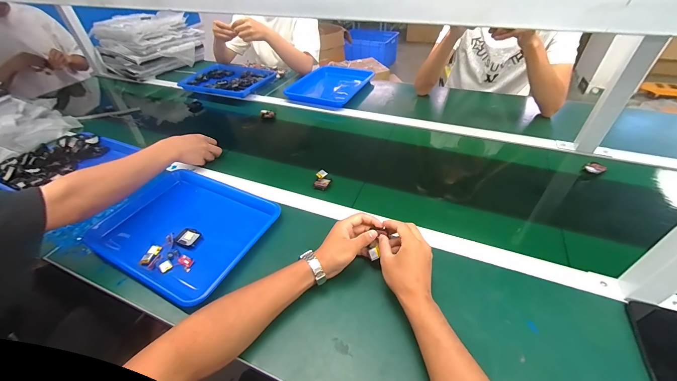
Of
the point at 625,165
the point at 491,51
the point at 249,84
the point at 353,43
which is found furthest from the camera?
the point at 353,43

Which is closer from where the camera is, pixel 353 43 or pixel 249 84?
pixel 249 84

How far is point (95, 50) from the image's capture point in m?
1.216

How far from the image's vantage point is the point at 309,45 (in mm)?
1179

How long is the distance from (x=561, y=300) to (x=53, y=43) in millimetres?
2073

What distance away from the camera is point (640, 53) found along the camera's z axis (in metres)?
0.573

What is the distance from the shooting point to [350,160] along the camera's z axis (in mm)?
1047

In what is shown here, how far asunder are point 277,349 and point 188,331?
12.3 centimetres

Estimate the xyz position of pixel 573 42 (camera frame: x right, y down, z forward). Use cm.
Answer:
(66.7, -41.9, 81.5)

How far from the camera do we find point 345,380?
389 millimetres

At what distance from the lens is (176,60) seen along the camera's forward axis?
1264 millimetres

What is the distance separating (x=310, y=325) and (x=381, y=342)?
10.8 cm

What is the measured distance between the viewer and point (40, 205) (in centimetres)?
46.1

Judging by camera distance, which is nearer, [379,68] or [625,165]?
[625,165]

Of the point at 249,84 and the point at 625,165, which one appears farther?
the point at 249,84

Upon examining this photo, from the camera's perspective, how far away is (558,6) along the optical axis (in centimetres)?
30.6

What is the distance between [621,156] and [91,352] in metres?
1.300

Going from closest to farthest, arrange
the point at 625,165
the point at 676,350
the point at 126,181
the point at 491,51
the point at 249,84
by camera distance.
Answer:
the point at 676,350 < the point at 126,181 < the point at 625,165 < the point at 491,51 < the point at 249,84

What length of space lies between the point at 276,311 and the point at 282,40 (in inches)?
37.16

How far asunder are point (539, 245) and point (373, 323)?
369 mm

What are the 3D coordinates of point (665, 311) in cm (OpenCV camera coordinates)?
(48.7, 18.1, 42.8)

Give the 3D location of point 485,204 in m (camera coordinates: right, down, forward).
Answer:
(0.517, 0.049, 1.013)

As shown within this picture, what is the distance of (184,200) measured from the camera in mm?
654
